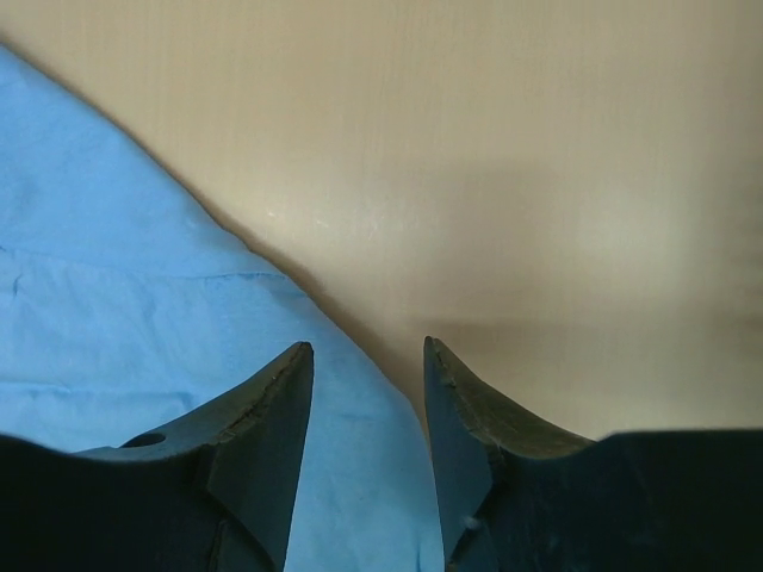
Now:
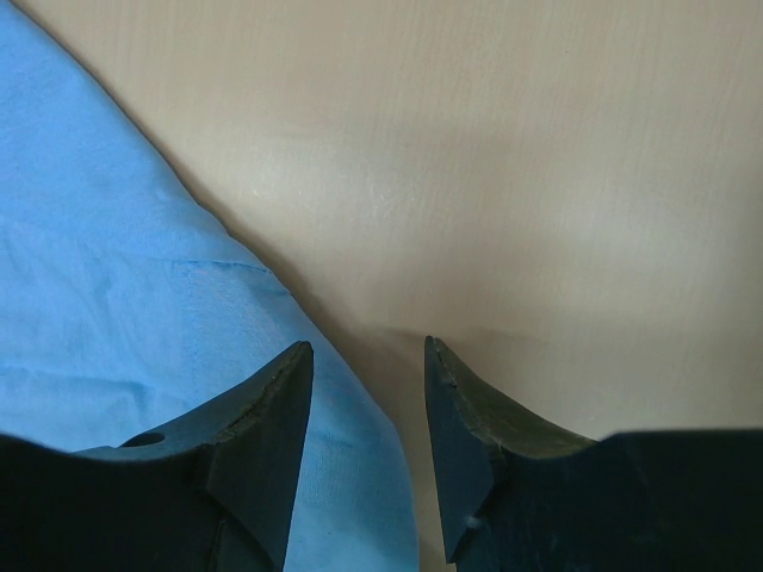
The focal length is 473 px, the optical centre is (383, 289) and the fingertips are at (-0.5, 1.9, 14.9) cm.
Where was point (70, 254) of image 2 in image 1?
[121, 285]
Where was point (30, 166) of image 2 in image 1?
[83, 215]
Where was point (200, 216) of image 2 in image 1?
[224, 237]
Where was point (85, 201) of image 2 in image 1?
[129, 238]
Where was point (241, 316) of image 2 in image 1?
[267, 317]
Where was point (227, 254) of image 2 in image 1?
[249, 266]
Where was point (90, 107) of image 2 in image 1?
[127, 160]
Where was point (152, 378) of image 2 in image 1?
[196, 385]
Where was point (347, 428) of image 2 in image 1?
[371, 402]
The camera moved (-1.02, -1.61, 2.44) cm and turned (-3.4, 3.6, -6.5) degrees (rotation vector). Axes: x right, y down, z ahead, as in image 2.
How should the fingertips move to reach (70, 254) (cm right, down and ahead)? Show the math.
In image 1: (121, 285)
Lens distortion: small
With the camera's turn undone = (121, 285) rotated by (3.4, -3.6, 6.5) degrees = (83, 224)
Disparity in y = 224 - 254 = -30 px
Pixels from centre = 224 - 289 = -65 px
Depth = (focal length * move down - pixels from centre * move ahead) / disparity = (473 * (-1.61) - (-65) * 2.44) / (-30) = (-761.53 - (-158.6)) / (-30) = -602.93 / (-30) = 20.1 cm
Right of the camera ≈ -13.5 cm
Down from the camera ≈ -1.5 cm
Offset = (right, down, depth) - fingertips = (-13.5, -1.5, 20.1) - (-0.5, 1.9, 14.9) = (-13.0, -3.4, 5.2) cm
Between the fingers? no
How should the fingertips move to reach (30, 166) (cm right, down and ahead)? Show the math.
In image 1: (83, 215)
Lens distortion: small
With the camera's turn undone = (83, 215) rotated by (3.4, -3.6, 6.5) degrees = (48, 145)
Disparity in y = 145 - 166 = -21 px
Pixels from centre = 145 - 289 = -144 px
Depth = (focal length * move down - pixels from centre * move ahead) / disparity = (473 * (-1.61) - (-144) * 2.44) / (-21) = (-761.53 - (-351.36)) / (-21) = -410.17 / (-21) = 19.5 cm
Right of the camera ≈ -14.8 cm
Down from the camera ≈ -5.2 cm
Offset = (right, down, depth) - fingertips = (-14.8, -5.2, 19.5) - (-0.5, 1.9, 14.9) = (-14.3, -7.1, 4.6) cm
Between the fingers? no
